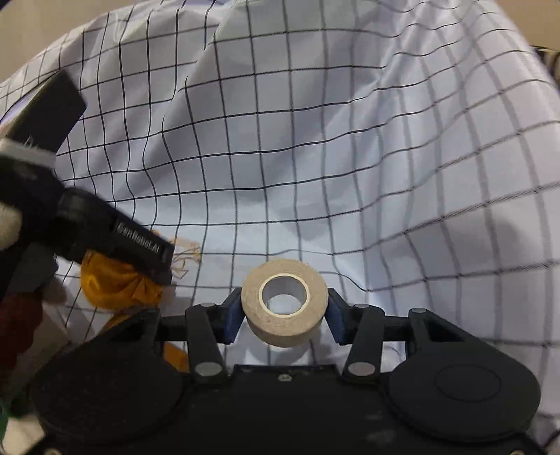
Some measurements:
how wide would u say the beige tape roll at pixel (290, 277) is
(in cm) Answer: 4.0
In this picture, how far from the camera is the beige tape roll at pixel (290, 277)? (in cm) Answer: 12.9
